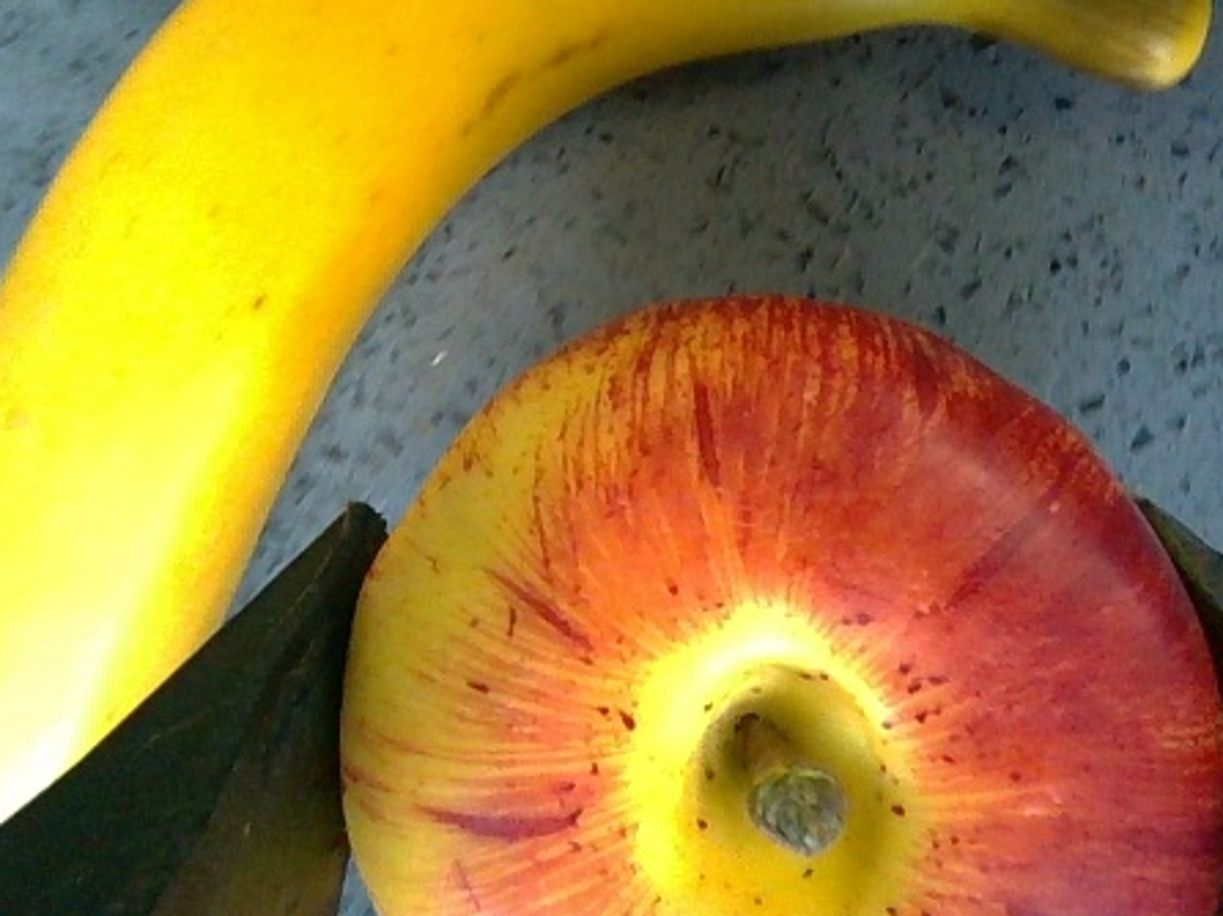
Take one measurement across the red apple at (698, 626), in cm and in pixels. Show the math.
Actual span ≈ 5.8 cm
Opposite edges: (355, 626), (1196, 626)
Span in the image = 1196 − 355 = 841 px
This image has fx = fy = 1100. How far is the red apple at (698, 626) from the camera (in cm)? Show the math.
Distance from the camera = focal length × actual span ÷ span in the image = 1100 × 5.8 ÷ 841 = 7.6 cm
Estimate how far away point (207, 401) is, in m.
0.121
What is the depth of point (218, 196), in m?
0.119
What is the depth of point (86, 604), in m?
0.120
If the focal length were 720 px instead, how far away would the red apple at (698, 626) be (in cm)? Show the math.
Distance from the camera = focal length × actual span ÷ span in the image = 720 × 5.8 ÷ 841 = 5.0 cm
